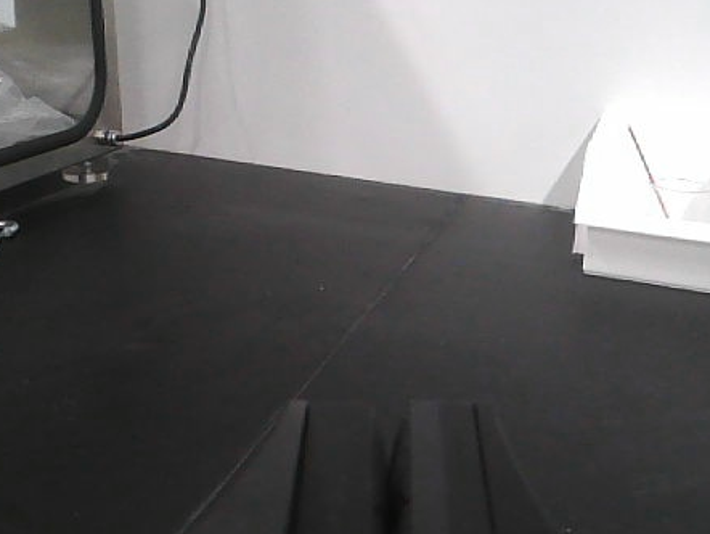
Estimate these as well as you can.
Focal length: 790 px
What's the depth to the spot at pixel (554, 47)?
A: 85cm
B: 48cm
A
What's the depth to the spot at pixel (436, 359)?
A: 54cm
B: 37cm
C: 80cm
A
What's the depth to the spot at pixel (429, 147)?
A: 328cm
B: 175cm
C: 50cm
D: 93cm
D
